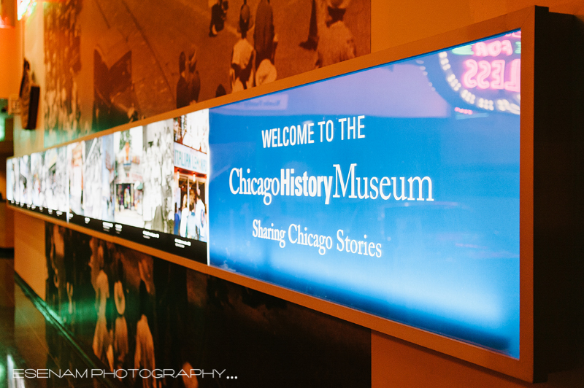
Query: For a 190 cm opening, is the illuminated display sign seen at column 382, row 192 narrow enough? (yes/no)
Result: Yes.
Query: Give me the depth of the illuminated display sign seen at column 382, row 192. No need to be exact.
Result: 226 cm.
